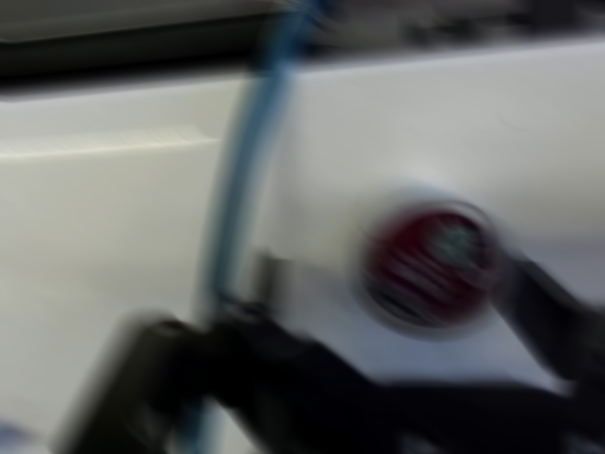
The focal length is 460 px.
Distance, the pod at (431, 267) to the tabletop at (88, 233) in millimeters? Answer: 144
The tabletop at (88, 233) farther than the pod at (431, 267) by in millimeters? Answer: 53
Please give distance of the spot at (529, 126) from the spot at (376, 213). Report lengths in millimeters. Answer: 63
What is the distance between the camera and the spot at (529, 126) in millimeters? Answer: 167
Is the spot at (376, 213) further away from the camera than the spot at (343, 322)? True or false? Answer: false
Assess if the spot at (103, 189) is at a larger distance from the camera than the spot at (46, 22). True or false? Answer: false
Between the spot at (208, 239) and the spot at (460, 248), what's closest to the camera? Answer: spot at (460, 248)
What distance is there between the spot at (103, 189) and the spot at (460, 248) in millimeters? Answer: 142
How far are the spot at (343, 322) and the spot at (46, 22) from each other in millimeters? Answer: 204
